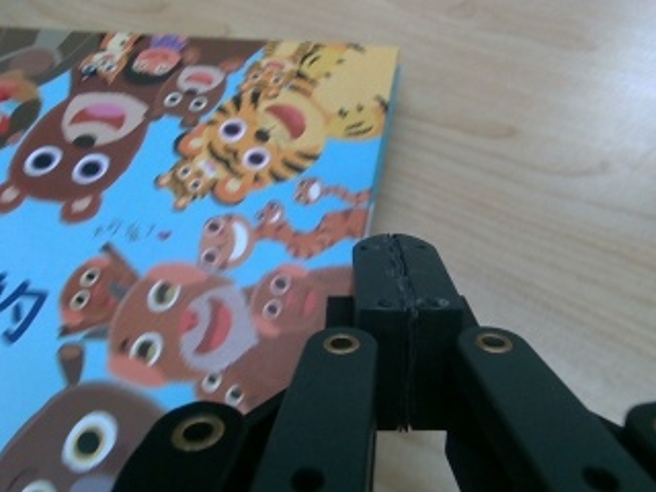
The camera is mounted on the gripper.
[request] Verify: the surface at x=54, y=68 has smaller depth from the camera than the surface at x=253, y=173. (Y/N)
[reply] N
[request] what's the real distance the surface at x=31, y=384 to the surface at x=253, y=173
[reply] about 85 mm
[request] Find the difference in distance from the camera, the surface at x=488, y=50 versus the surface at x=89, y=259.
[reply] about 44 mm
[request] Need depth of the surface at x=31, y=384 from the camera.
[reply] about 121 mm
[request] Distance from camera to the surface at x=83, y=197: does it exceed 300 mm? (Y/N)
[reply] N
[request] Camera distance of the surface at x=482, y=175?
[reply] about 153 mm
